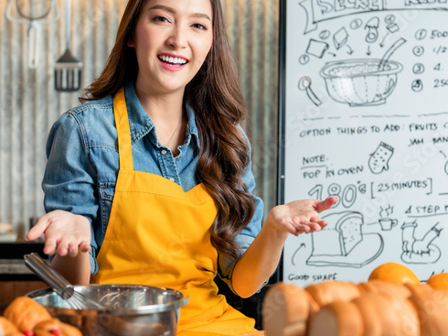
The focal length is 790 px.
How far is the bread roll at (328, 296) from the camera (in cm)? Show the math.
Edges: (309, 309), (360, 291)
Physical span: about 7.4 cm
Apparent span = sqrt((360 - 309)^2 + (309 - 291)^2) = 54 px
Distance from the camera = focal length * physical span / apparent span = 790 * 7.4 / 54 = 108.3 cm
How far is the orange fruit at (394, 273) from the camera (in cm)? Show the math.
Edges: (370, 273), (420, 280)
Physical span: about 8.2 cm
Apparent span = sqrt((420 - 370)^2 + (280 - 273)^2) = 50 px
Distance from the camera = focal length * physical span / apparent span = 790 * 8.2 / 50 = 129.6 cm
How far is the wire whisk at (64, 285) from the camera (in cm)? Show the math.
Edges: (26, 254), (98, 310)
Physical span: about 14.8 cm
Apparent span = sqrt((98 - 26)^2 + (310 - 254)^2) = 91 px
Distance from the camera = focal length * physical span / apparent span = 790 * 14.8 / 91 = 128.5 cm
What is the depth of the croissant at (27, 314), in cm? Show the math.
Edges: (3, 313), (51, 316)
Physical span: about 7.1 cm
Apparent span = sqrt((51 - 3)^2 + (316 - 313)^2) = 48 px
Distance from the camera = focal length * physical span / apparent span = 790 * 7.1 / 48 = 116.9 cm
